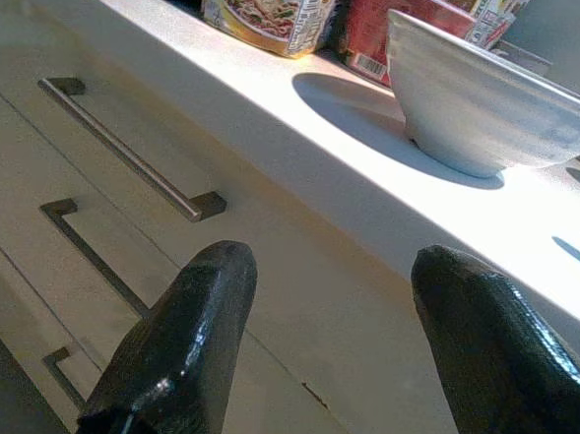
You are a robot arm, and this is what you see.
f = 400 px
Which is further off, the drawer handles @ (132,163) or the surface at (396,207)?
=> drawer handles @ (132,163)
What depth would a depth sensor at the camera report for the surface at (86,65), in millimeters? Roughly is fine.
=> 324
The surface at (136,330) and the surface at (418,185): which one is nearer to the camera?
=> surface at (136,330)
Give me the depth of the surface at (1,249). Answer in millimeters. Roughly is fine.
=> 595
